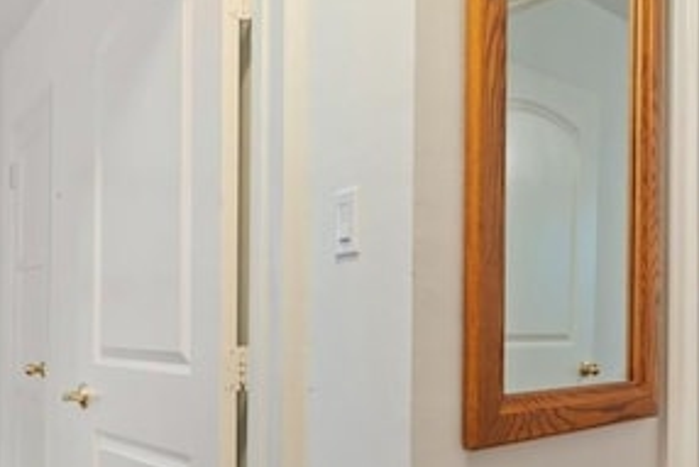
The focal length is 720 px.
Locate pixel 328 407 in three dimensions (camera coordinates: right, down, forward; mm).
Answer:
(-33, 306, 1245)

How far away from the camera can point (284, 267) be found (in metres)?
1.34

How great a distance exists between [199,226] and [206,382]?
1.05 feet

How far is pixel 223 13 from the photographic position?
1526mm

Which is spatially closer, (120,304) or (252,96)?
(252,96)

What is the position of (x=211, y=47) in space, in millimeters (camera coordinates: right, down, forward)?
(-271, -367, 1551)

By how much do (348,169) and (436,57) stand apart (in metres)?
0.24

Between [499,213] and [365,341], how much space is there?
306 millimetres

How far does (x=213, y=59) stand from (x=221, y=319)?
1.72 ft

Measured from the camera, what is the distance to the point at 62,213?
2447 millimetres

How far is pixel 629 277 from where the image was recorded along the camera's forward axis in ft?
4.69

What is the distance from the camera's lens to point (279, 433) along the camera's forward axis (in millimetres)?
1316

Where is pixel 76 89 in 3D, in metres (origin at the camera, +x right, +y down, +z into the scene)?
(-0.83, -0.43, 2.40)

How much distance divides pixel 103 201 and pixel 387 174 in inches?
42.8

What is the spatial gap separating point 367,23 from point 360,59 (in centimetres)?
6

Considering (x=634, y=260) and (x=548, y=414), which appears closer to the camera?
(x=548, y=414)

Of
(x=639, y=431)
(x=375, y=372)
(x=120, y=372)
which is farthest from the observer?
(x=120, y=372)

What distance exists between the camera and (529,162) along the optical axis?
4.40 ft

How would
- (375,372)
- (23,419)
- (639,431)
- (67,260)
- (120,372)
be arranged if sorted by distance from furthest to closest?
(23,419) → (67,260) → (120,372) → (639,431) → (375,372)

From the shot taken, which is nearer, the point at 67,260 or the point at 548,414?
the point at 548,414

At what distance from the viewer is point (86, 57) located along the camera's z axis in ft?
7.67

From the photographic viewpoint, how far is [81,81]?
234cm

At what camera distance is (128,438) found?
173cm
